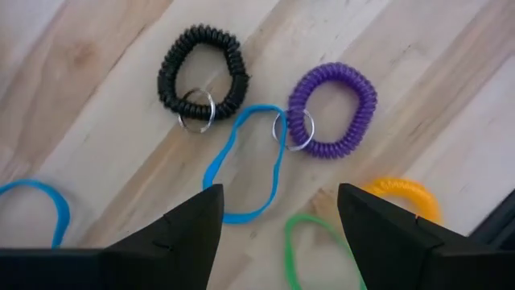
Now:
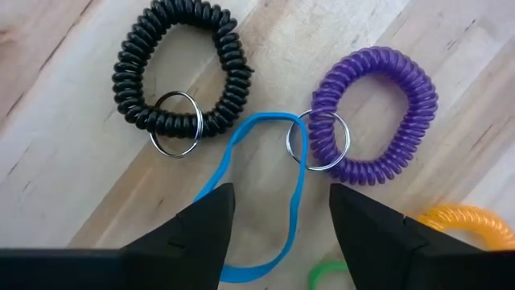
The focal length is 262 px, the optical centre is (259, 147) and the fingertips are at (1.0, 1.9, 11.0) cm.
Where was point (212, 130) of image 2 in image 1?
[221, 115]
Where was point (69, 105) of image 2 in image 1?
[126, 96]
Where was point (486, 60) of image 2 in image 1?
[419, 73]
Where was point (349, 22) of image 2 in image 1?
[319, 44]
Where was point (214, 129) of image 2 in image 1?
[222, 115]
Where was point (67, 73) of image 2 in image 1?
[126, 74]
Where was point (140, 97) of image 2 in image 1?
[174, 91]
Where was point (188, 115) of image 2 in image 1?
[205, 105]
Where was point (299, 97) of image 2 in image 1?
[283, 94]
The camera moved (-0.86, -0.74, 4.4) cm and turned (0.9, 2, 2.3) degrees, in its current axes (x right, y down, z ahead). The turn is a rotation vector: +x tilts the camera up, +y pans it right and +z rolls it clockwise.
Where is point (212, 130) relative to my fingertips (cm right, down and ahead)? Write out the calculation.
Same point in image 1: (221, 115)
Lens distortion: small
Corrected for the turn = (221, 115) rotated by (-0.9, -2, -2.3) degrees = (211, 121)
Parallax in y = 121 − 130 = -9 px, too small to triangulate
Depth ≈ 9.2 cm
Right of the camera = (x − centre x) × depth / focal length = (212 − 259) × 9.2 / 262 = -1.7 cm
Down from the camera = (y − centre y) × depth / focal length = (130 − 147) × 9.2 / 262 = -0.6 cm
From the fingertips = (right, down, depth) − fingertips = (-1.7, -0.6, 9.2) − (1.0, 1.9, 11.0) = (-2.7, -2.5, -1.8) cm
Between the fingers? no
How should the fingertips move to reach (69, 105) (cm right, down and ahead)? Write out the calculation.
Same point in image 1: (126, 96)
Lens distortion: small
Corrected for the turn = (126, 96) rotated by (-0.9, -2, -2.3) degrees = (113, 105)
Parallax in x = 113 − 69 = 44 px
Pixels from centre = 113 − 259 = -146 px
Depth = (focal length × move right − pixels from centre × move ahead) / parallax = (262 × (-0.86) − (-146) × 4.4) / 44 = (-225.32 − (-642.4)) / 44 = 417.08 / 44 = 9.5 cm
Right of the camera = (x − centre x) × depth / focal length = (69 − 259) × 9.5 / 262 = -6.9 cm
Down from the camera = (y − centre y) × depth / focal length = (105 − 147) × 9.5 / 262 = -1.5 cm
From the fingertips = (right, down, depth) − fingertips = (-6.9, -1.5, 9.5) − (1.0, 1.9, 11.0) = (-7.9, -3.4, -1.5) cm
Between the fingers? no
